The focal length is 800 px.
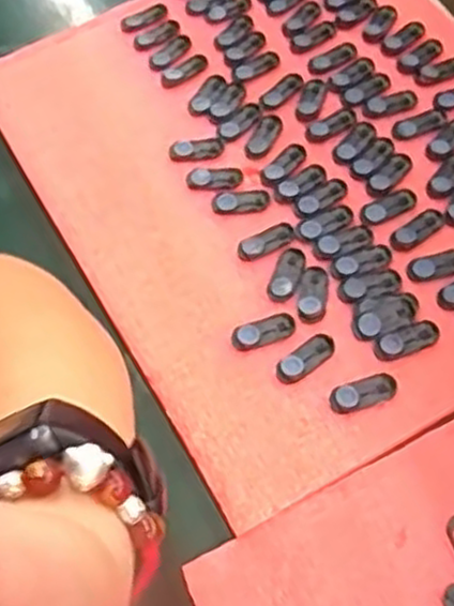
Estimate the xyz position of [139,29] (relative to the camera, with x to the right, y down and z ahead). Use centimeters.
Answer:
(-5.3, -17.1, 52.4)

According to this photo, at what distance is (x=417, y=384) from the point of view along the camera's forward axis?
1.174 feet

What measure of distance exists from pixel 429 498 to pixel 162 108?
0.279 metres

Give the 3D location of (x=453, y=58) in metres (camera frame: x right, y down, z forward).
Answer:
(0.133, -0.142, 0.466)

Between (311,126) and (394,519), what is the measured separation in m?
0.231

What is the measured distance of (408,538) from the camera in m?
0.321

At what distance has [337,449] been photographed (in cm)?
34.8

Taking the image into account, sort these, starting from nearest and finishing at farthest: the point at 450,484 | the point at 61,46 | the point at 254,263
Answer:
the point at 450,484 < the point at 254,263 < the point at 61,46

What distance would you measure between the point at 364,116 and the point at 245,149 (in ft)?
0.231

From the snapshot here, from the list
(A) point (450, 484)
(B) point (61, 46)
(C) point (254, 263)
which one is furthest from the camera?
(B) point (61, 46)

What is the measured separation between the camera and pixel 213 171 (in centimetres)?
44.7

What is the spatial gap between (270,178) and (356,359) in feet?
0.400

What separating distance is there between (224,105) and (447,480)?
255mm

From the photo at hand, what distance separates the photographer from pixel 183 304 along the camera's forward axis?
40.2 centimetres

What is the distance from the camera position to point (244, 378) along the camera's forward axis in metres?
0.373

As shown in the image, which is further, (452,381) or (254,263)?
(254,263)

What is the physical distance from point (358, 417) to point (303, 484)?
0.040 meters

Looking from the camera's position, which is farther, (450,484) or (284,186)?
(284,186)

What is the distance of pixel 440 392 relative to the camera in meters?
0.355

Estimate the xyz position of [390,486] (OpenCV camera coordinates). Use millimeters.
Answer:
(71, 80, 336)

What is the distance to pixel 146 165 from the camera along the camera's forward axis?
46.1 centimetres

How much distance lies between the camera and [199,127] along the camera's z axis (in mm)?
470
